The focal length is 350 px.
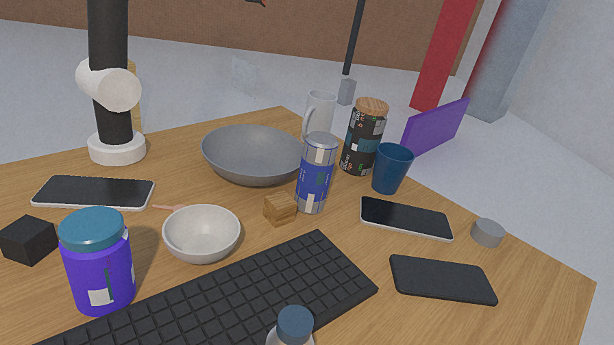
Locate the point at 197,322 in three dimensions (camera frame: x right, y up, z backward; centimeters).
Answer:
(-11.8, -16.0, -37.4)

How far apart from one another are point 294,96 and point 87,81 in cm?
239.1

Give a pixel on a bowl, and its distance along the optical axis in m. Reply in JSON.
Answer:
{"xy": [252, 153], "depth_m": 0.709}

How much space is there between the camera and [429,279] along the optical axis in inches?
19.43

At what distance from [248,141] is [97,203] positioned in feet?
0.973

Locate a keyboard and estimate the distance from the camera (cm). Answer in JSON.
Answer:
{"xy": [236, 300], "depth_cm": 40.5}

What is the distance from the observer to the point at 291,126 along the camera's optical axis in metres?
0.862

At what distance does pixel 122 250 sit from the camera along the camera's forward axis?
351mm

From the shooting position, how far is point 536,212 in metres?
1.957

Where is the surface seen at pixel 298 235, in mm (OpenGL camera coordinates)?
(-13, -97, -539)

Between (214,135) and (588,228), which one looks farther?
(588,228)

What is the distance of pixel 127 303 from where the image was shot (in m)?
0.389

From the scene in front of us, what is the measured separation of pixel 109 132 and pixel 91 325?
1.128ft

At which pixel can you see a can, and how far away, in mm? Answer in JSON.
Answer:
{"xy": [315, 171], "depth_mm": 535}

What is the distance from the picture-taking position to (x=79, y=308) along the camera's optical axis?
37.1cm

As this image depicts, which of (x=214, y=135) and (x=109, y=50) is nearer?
(x=109, y=50)

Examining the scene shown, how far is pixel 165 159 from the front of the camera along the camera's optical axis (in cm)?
65.4

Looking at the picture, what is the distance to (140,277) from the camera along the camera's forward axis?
1.408ft

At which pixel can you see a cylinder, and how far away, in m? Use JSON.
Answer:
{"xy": [487, 233], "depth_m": 0.579}

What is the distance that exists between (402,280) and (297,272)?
0.149 meters
